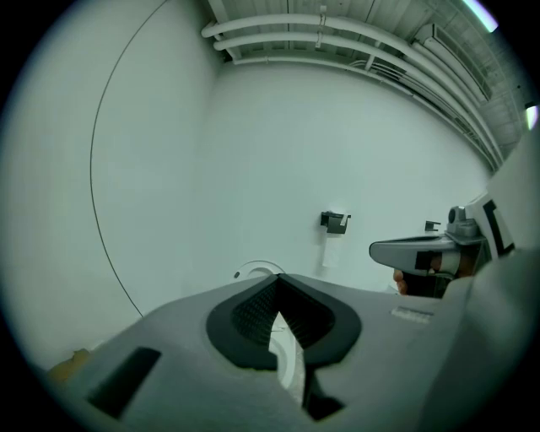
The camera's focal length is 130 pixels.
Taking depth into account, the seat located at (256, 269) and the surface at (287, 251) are 12.4 in apart.
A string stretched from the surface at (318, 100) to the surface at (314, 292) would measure 49.0 in.
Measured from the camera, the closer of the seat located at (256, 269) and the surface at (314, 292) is the surface at (314, 292).
